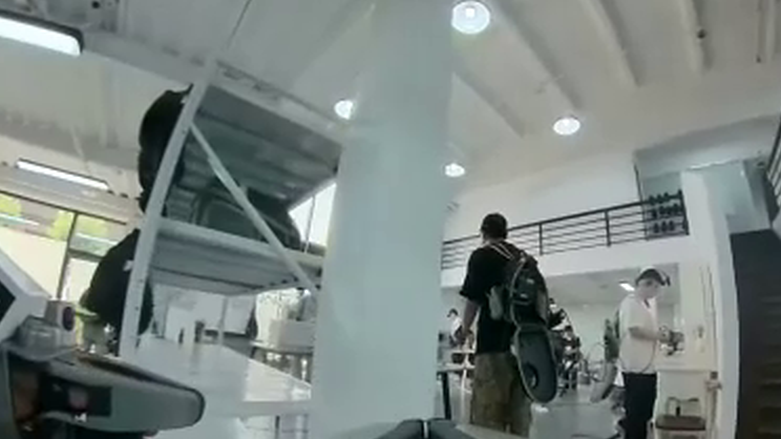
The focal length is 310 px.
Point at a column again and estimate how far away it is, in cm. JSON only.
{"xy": [385, 221], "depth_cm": 73.6}
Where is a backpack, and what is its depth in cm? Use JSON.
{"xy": [525, 288], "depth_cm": 176.3}
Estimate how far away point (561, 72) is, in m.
5.032
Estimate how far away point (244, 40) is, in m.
1.480
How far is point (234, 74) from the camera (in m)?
0.697
